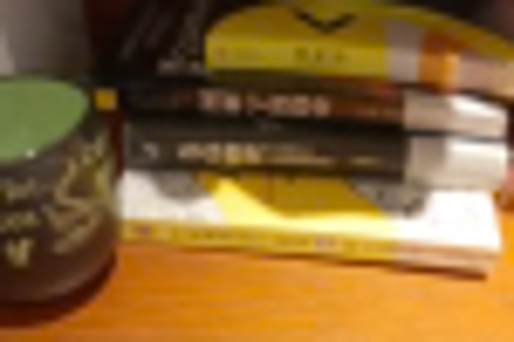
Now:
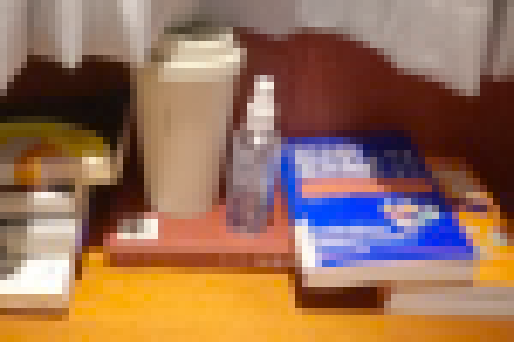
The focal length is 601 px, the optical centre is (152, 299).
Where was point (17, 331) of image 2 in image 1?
[433, 298]
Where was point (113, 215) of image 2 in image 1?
hidden
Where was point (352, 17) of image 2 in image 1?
out of view
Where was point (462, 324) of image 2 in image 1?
out of view
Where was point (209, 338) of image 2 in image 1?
out of view
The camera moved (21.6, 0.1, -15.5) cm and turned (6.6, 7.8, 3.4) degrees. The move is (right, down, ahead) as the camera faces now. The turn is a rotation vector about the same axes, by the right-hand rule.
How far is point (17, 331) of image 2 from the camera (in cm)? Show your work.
In image 1: (433, 298)
Lens distortion: too large to triangulate
Estimated depth ~ 46.8 cm
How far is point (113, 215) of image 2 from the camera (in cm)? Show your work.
In image 1: hidden, so can't triangulate
Estimated depth ~ 54.6 cm
